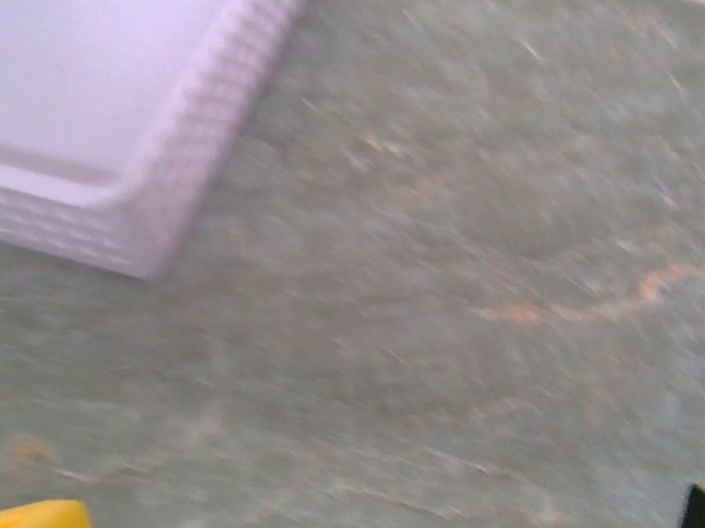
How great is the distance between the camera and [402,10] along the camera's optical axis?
1.451 feet

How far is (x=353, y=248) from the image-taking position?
0.334 m

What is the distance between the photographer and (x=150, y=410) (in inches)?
11.10

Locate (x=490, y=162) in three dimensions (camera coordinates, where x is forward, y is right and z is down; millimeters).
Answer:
(372, 83, -61)

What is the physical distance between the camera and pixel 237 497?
26.4 centimetres

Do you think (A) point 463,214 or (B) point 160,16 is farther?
(B) point 160,16

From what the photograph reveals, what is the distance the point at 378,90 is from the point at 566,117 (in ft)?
0.400

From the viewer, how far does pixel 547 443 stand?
11.15 inches

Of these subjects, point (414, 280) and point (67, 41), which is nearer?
point (414, 280)

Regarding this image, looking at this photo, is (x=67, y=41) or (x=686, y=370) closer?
(x=686, y=370)

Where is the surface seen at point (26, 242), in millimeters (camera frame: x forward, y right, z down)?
(313, -161, -10)

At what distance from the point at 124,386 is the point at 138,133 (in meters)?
0.153

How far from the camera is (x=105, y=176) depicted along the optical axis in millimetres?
347

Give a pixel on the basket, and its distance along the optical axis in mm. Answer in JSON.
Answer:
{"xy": [195, 144], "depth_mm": 311}

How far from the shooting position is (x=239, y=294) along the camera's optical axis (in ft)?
1.035

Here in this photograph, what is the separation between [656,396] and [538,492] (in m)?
0.082

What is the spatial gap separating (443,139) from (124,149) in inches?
7.31

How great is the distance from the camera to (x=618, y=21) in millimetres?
453
